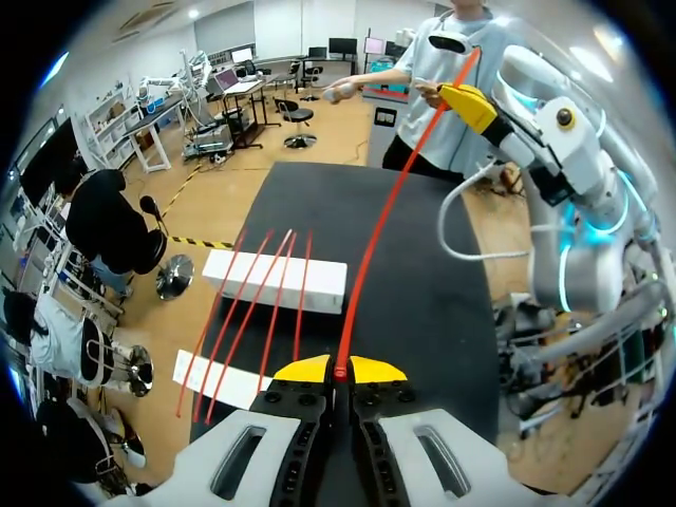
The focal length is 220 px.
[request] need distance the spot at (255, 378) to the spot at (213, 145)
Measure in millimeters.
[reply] 2604
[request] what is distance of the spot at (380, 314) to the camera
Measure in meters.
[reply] 0.472
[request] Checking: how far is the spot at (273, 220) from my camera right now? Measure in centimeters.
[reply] 59.6
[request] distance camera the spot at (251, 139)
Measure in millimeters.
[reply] 2273
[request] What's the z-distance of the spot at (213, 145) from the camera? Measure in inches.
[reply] 77.5
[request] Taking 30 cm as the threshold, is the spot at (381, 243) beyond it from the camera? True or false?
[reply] True
